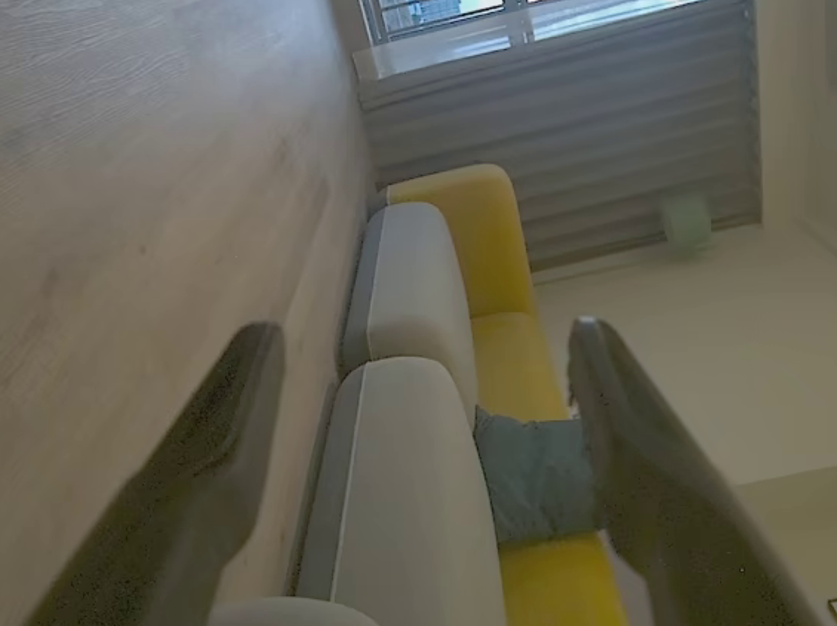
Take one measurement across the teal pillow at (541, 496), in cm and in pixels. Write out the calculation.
Real span ≈ 35.8 cm
Edges: (527, 422), (549, 538)
Span in the image = √((549 − 527)² + (538 − 422)²) = 118 px
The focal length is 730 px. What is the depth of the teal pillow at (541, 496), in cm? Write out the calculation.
Depth = focal length × real span ÷ span in the image = 730 × 35.8 ÷ 118 = 221.5 cm
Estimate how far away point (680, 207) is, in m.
3.934
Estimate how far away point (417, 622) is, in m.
1.202
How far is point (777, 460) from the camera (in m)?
2.518
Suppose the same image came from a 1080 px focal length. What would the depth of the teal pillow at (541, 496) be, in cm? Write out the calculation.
Depth = focal length × real span ÷ span in the image = 1080 × 35.8 ÷ 118 = 327.7 cm
